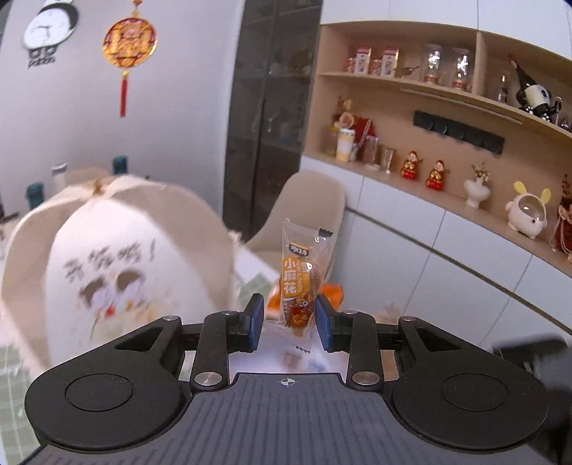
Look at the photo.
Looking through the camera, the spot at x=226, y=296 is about 0.59 metres away.
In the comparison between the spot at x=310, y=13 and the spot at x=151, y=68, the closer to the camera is the spot at x=310, y=13.
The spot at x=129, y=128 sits 1.48 metres from the camera.
